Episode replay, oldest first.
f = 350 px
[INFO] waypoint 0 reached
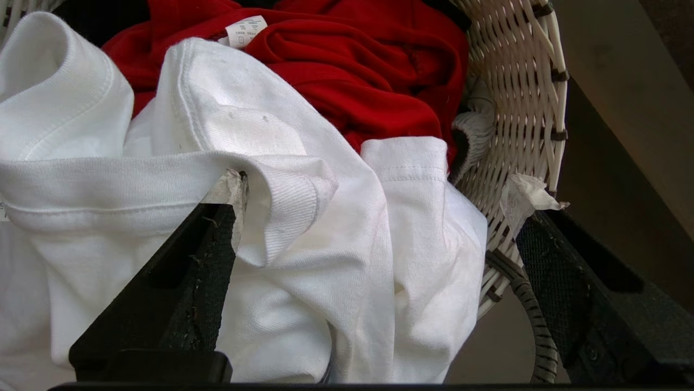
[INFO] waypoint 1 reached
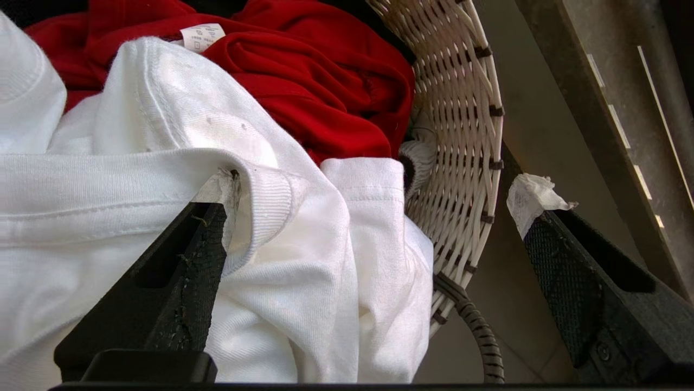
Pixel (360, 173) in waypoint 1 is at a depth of 18 cm.
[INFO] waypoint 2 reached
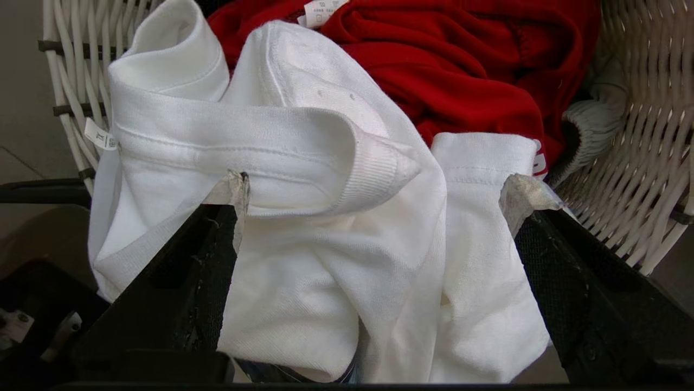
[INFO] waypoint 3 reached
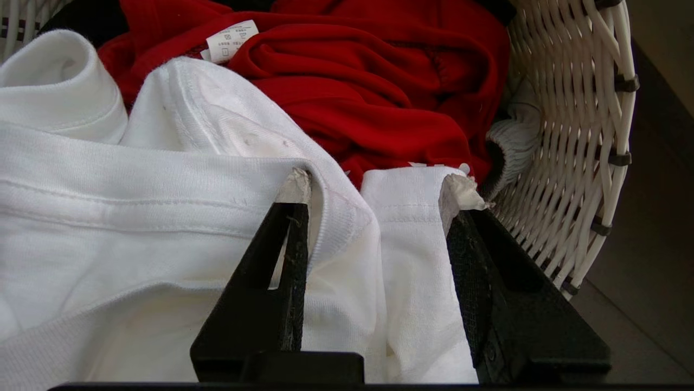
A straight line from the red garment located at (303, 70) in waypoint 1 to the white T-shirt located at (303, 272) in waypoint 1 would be 12 cm long.
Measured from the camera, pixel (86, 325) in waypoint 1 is 6 cm away.
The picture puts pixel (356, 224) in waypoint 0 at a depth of 15 cm.
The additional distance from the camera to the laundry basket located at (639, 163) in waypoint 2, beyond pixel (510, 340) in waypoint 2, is 5 cm.
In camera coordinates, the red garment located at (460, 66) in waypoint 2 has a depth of 19 cm.
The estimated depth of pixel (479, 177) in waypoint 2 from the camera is 16 cm.
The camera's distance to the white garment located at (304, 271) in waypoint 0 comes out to 14 cm.
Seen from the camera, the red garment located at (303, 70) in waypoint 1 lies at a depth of 20 cm.
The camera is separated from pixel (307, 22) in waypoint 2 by 17 cm.
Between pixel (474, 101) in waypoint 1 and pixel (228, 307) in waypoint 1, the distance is 22 cm.
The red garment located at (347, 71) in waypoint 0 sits 20 cm from the camera.
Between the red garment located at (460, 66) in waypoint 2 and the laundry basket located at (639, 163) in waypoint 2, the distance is 13 cm.
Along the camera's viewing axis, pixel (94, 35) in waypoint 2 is 22 cm out.
